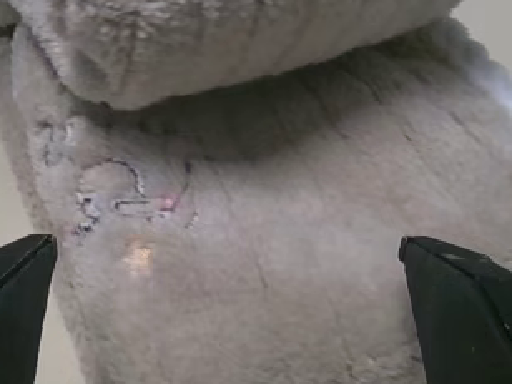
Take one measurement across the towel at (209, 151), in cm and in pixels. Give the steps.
True size: about 13.5 cm
Edges: (31, 214), (485, 56)
Size in the image = sqrt((485 - 31)^2 + (214 - 56)^2) = 481 px
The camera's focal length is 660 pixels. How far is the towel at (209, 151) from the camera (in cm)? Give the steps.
Depth = focal length * true size / size in the image = 660 * 13.5 / 481 = 18.5 cm
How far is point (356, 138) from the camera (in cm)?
17.2
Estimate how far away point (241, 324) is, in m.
0.14
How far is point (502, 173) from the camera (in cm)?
15.9
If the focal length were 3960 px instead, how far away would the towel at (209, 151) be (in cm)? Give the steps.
Depth = focal length * true size / size in the image = 3960 * 13.5 / 481 = 111.1 cm
